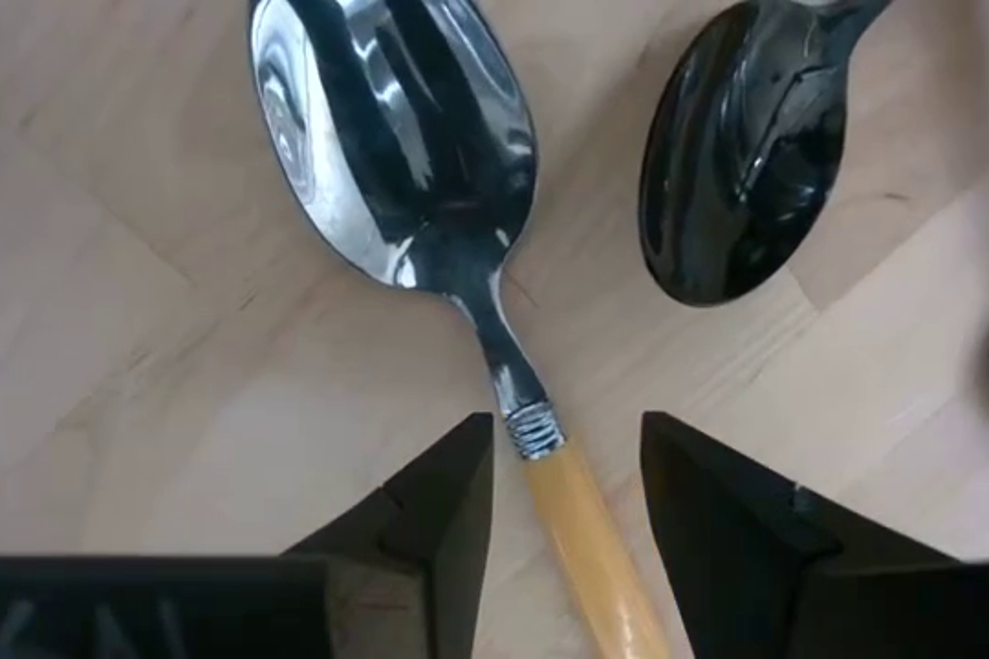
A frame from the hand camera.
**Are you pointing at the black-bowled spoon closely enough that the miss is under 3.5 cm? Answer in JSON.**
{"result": false}

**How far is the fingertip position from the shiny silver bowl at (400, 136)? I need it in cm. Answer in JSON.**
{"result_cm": 6.0}

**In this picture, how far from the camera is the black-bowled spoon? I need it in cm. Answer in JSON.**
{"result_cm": 9.5}

